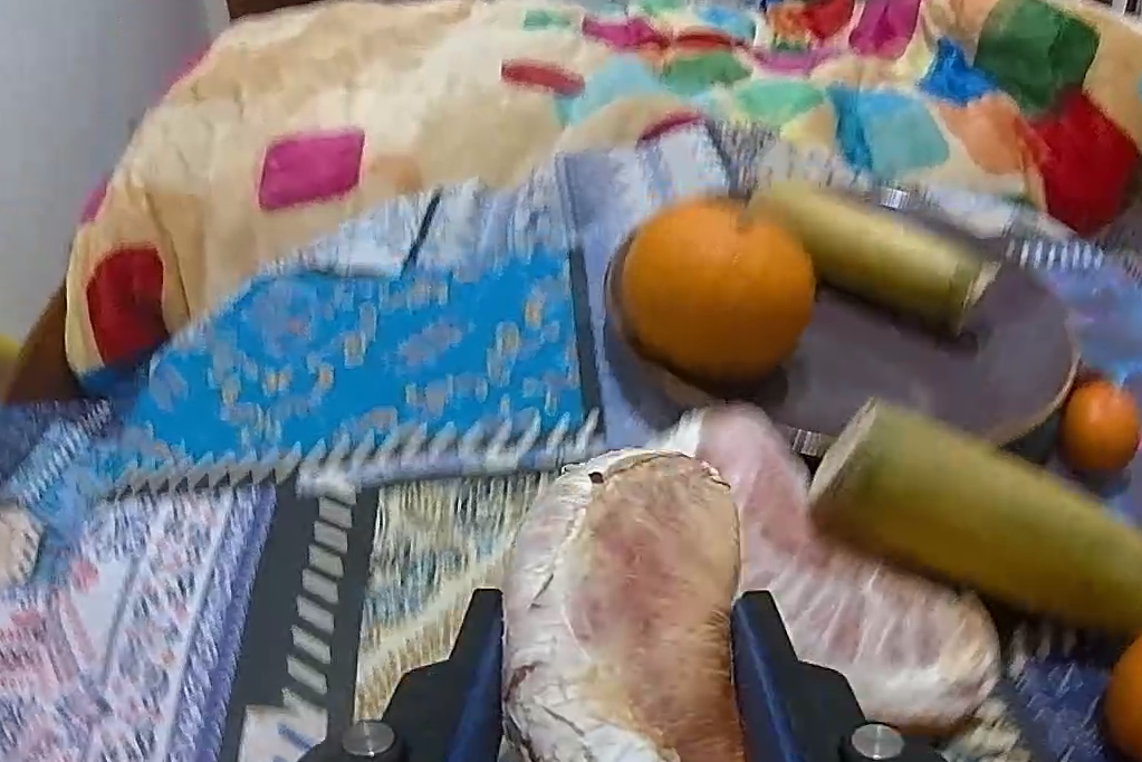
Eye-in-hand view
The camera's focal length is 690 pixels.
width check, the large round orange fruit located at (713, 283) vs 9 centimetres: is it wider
No

